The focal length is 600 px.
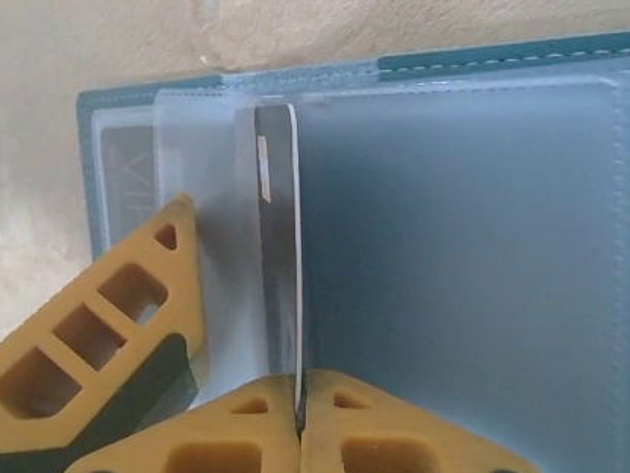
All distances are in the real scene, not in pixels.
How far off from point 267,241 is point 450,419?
0.05m

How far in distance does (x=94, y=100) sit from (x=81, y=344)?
0.281ft

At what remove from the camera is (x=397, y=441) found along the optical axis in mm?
74

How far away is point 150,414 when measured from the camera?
3.89 inches

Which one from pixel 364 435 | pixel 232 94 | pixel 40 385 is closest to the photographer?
pixel 364 435

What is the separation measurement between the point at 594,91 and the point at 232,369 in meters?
0.10

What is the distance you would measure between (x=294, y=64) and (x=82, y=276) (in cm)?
5.7

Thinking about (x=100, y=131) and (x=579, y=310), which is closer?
(x=579, y=310)

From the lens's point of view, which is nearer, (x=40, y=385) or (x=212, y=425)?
(x=212, y=425)

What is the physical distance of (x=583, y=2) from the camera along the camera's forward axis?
8.1 cm

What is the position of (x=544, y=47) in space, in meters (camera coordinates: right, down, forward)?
(0.032, -0.027, 0.083)

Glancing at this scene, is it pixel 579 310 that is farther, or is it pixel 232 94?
pixel 232 94

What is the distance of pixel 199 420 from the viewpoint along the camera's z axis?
77 mm

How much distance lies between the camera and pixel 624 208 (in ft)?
0.26

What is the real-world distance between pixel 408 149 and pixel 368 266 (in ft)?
0.07

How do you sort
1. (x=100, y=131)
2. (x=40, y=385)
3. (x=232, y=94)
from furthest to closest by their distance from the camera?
(x=100, y=131), (x=232, y=94), (x=40, y=385)

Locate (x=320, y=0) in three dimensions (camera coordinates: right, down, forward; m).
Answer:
(0.001, -0.044, 0.108)

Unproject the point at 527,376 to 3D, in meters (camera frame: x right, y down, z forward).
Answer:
(0.032, 0.021, 0.092)

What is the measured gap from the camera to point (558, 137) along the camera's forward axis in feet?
0.27

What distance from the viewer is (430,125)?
0.09m

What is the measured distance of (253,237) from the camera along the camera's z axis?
12.6 cm

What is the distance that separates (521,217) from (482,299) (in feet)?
0.05

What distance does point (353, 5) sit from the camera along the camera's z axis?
104mm
